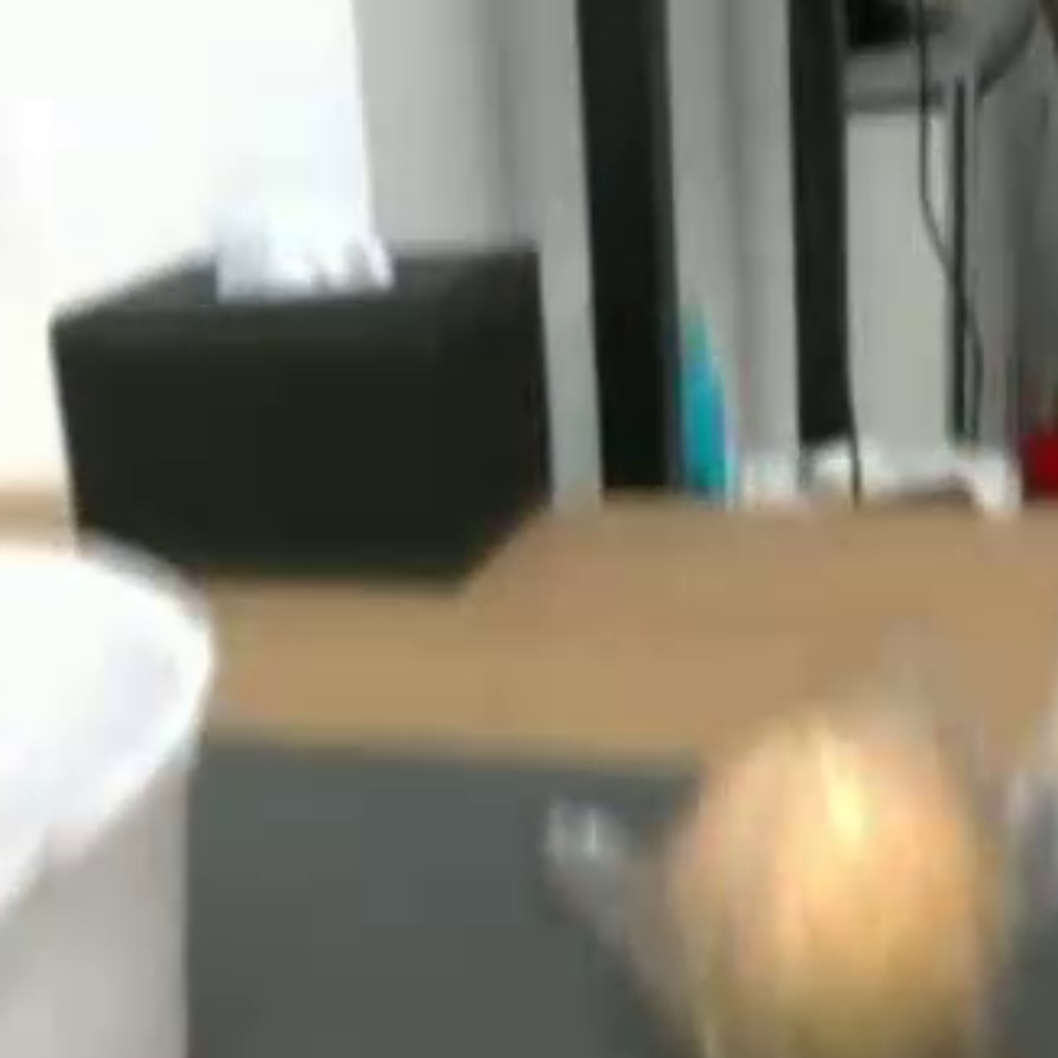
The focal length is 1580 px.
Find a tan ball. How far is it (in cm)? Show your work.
Pixel: (836, 862)
Edge pixels: (680, 930), (1005, 898)
Apparent size = sqrt((1005 - 680)^2 + (930 - 898)^2) = 327 px
Real size: about 7.5 cm
Distance = focal length * real size / apparent size = 1580 * 7.5 / 327 = 36.2 cm
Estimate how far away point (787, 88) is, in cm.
136.5
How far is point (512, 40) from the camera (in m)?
0.920
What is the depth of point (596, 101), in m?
0.852
